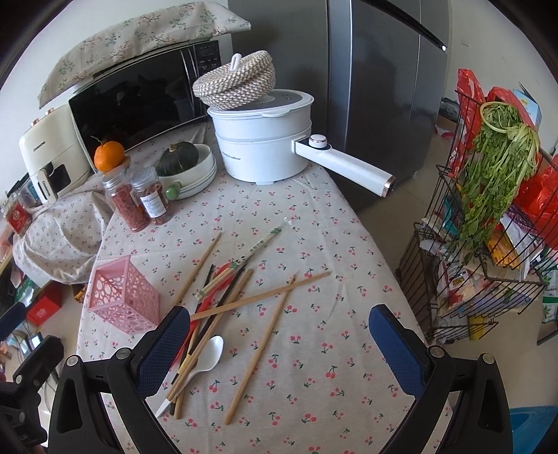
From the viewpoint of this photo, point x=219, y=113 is 352 millimeters away.
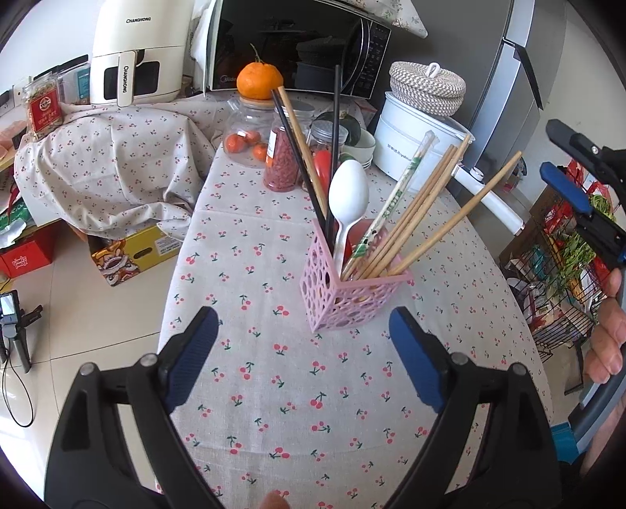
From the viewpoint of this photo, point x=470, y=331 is 278 millimeters away.
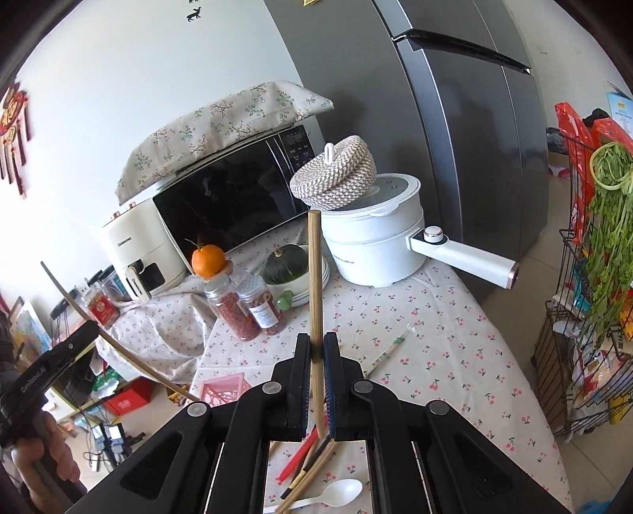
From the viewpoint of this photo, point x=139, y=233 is 562 millimeters away.
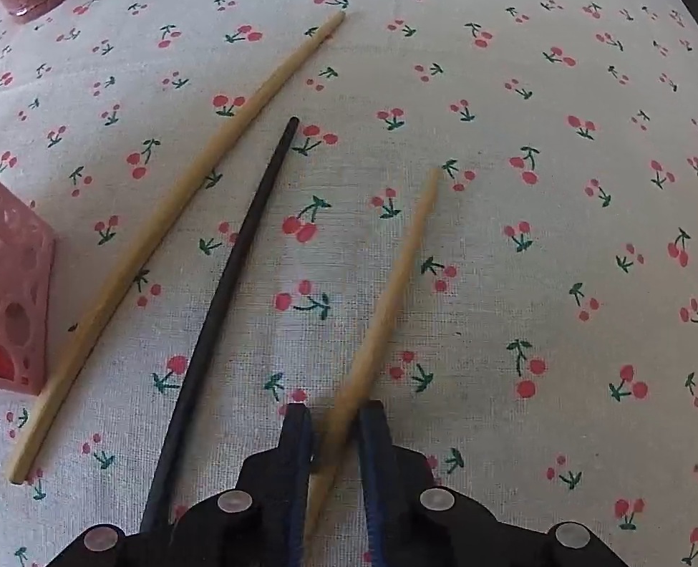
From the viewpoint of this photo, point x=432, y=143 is 158 millimeters away.
